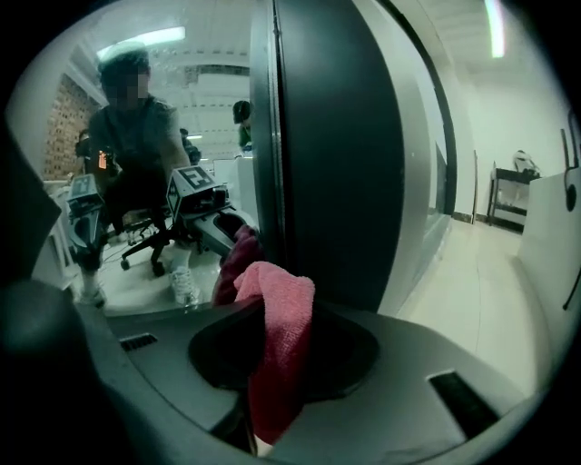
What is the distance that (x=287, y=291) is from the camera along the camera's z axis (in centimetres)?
8.4

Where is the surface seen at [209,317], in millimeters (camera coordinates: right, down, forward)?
(-45, 48, 62)

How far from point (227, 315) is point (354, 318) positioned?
71 mm

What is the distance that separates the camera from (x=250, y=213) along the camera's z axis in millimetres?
833

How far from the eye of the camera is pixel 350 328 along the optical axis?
5.6 centimetres

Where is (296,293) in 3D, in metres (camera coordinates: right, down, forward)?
(0.004, 0.040, 0.083)

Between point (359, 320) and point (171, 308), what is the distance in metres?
0.591

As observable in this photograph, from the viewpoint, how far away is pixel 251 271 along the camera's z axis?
10.5 cm

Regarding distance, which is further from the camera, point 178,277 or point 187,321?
point 178,277

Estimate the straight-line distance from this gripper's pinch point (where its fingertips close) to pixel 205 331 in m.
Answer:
0.066

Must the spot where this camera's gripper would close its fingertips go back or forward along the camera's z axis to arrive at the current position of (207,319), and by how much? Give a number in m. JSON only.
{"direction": "back", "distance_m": 0.047}

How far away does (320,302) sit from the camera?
3.32 inches

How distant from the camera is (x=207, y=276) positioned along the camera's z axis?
54.1 centimetres

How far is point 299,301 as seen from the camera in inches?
3.17

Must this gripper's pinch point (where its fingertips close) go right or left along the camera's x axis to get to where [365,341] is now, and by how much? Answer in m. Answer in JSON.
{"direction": "right", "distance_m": 0.040}

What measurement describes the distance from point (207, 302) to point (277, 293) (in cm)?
47.2

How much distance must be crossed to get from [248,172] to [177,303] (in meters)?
0.743

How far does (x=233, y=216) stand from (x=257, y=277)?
0.552 feet

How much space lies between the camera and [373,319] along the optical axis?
59mm

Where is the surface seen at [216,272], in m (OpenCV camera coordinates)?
(-0.349, 0.198, 0.595)

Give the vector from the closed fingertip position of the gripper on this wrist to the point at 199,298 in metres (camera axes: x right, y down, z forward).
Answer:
(-0.314, 0.188, 0.300)

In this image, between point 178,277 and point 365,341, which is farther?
point 178,277

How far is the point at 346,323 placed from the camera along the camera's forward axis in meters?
0.061

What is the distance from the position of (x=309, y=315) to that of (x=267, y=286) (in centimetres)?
3.3

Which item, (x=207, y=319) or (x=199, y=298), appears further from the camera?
(x=199, y=298)
